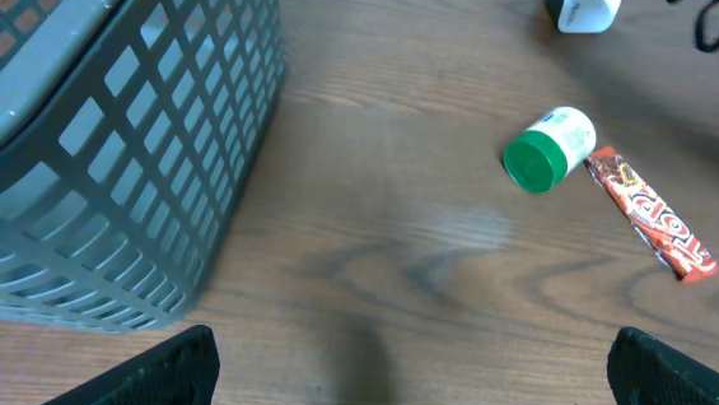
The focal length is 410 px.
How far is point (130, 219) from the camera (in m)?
0.234
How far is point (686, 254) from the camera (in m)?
0.424
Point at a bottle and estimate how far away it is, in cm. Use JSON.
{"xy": [555, 144], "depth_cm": 41.9}
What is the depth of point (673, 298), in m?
0.419
